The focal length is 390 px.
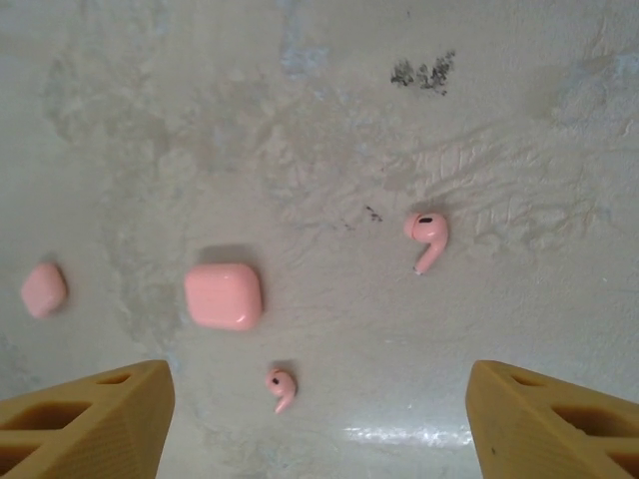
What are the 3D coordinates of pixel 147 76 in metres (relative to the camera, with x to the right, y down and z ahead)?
(-0.127, -0.120, 0.292)

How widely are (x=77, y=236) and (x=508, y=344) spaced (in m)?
0.373

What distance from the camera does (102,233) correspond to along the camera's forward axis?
0.350 meters

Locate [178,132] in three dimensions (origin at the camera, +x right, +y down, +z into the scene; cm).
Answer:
(-10.0, -7.6, 28.3)

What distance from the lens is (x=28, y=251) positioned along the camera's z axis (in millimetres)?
428

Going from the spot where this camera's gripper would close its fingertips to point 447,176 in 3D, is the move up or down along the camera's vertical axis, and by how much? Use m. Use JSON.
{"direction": "up", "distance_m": 0.064}

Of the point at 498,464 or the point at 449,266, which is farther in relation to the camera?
the point at 449,266

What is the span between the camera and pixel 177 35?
0.889 feet

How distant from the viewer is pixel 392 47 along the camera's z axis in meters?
0.197

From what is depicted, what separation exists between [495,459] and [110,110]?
1.148 ft

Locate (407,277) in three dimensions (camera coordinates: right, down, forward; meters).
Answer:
(0.048, 0.022, 0.209)

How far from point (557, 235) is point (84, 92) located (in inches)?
14.49

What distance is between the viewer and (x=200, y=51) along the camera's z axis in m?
0.262

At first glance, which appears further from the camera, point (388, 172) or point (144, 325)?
point (144, 325)

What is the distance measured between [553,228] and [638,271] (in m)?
0.035

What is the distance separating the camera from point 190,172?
0.926ft

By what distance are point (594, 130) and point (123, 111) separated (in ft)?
1.029

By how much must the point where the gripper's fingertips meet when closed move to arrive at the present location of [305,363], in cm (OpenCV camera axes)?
(-0.8, 4.8, 15.9)

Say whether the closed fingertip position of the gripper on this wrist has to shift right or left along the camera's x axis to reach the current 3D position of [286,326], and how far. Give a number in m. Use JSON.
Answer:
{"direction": "left", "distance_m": 0.021}

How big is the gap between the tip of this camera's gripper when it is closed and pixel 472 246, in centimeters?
12.6

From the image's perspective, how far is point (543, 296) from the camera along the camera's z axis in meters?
0.178

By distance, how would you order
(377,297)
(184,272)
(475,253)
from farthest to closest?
(184,272) → (377,297) → (475,253)

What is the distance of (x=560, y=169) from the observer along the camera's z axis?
168 mm

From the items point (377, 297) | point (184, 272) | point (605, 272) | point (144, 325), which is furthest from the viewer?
point (144, 325)

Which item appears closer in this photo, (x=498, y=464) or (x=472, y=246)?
(x=498, y=464)

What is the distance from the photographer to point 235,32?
0.806ft

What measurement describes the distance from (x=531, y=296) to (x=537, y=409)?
0.127 metres
